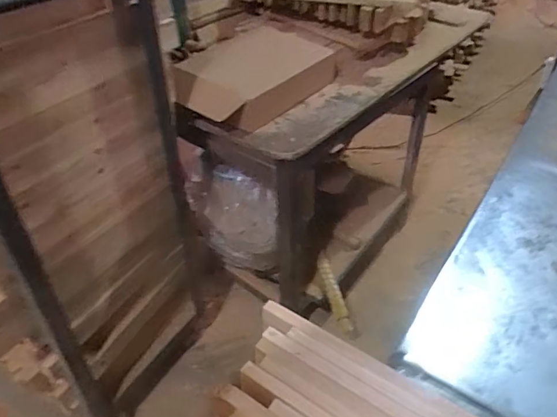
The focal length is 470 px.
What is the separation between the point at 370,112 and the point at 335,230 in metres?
0.488

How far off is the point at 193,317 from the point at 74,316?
1.825 feet

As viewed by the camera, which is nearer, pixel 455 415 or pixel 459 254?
pixel 455 415

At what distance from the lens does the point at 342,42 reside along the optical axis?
1456 mm

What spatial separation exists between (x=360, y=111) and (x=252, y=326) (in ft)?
2.755

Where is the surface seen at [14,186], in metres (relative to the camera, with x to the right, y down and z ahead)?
(-0.485, -0.041, 0.852)

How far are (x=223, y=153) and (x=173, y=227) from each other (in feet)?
0.817

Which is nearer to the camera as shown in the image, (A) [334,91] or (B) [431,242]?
(A) [334,91]

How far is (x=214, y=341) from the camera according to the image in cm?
158.8

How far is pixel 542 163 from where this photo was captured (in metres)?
1.038

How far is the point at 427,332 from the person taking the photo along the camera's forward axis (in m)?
0.695

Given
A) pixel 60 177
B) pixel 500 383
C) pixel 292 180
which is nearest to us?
pixel 500 383

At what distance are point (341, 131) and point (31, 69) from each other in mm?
673

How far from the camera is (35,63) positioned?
793 mm

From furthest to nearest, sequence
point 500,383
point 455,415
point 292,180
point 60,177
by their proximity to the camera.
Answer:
point 292,180
point 60,177
point 500,383
point 455,415

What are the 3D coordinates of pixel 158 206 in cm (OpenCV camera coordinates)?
(-30.3, -0.6, 117.8)

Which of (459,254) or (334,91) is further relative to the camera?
(334,91)

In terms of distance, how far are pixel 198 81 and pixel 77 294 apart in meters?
0.621

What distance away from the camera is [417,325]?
0.698 meters

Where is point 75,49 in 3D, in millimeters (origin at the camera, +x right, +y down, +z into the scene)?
(-365, -286, 825)

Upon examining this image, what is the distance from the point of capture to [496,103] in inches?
90.73

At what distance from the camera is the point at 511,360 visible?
2.199 ft

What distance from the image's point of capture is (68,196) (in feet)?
3.083
